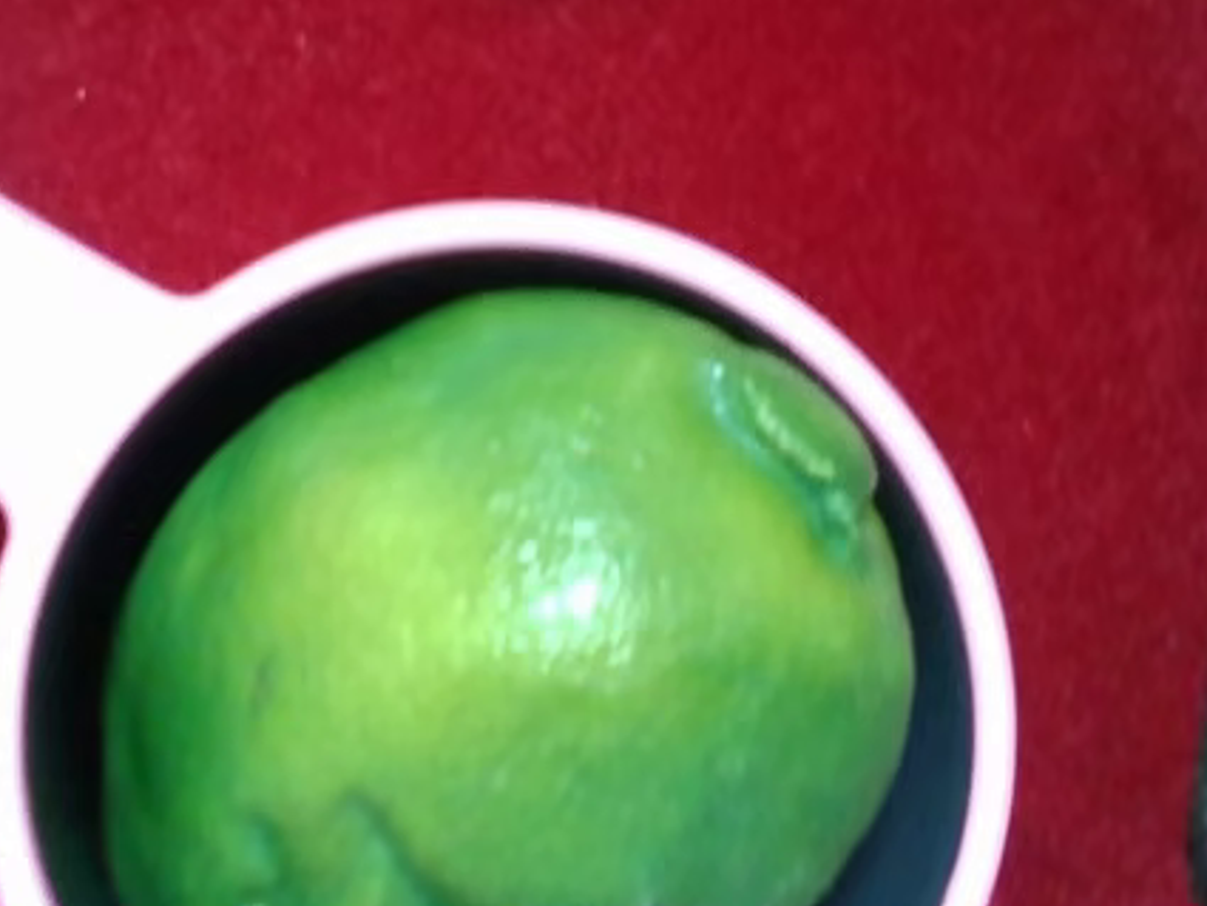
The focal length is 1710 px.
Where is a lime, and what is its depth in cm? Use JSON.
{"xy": [512, 688], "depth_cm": 13.2}
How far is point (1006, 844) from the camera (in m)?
0.212
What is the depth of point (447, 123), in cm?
21.2
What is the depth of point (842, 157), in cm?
21.9
